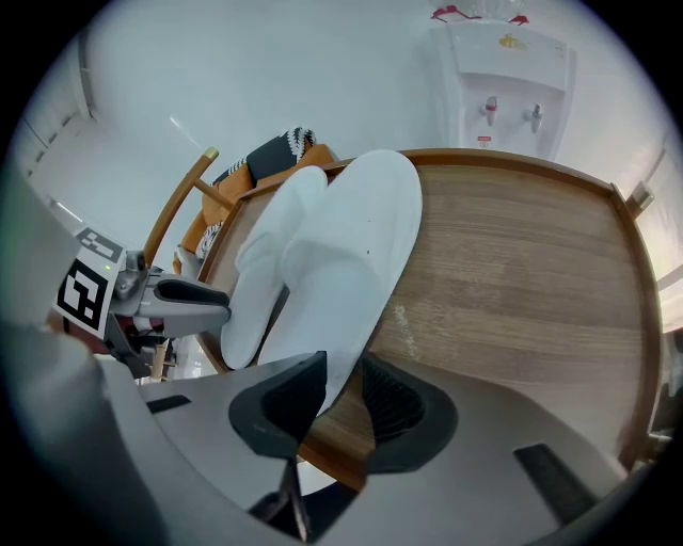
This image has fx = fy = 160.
The z-distance from the camera to the surface at (347, 319) is 4.7 inches.
Between the surface at (298, 217) and the surface at (287, 340), the one that lies farther from the camera is the surface at (298, 217).
The nearer to the camera, of the surface at (274, 328) and the surface at (447, 270), is the surface at (447, 270).
The z-distance from the camera to the surface at (352, 231) is 5.1 inches.
In this image, the depth of the surface at (417, 183) is roughly 4.9 inches.
